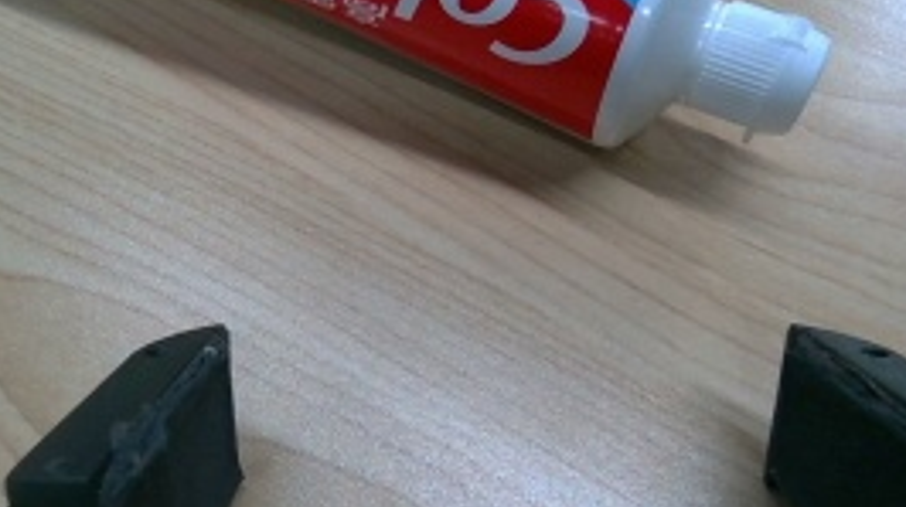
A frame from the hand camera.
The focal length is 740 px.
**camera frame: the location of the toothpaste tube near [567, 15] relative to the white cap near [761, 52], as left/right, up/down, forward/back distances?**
3.0 cm to the left; 0.4 cm up; 0.3 cm back

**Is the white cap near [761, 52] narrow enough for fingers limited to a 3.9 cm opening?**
Yes

